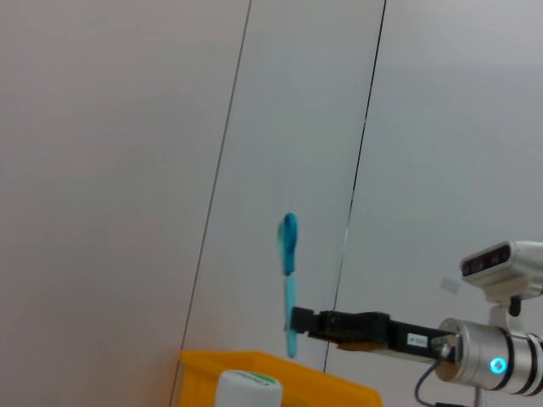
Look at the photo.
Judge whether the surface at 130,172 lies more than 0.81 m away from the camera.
Nope
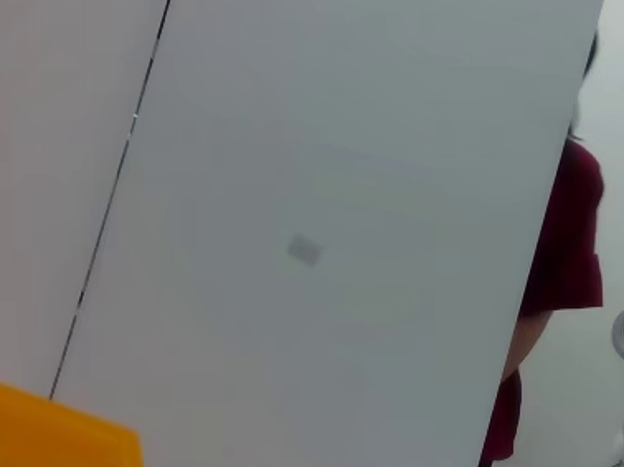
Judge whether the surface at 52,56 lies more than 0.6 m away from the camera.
Yep
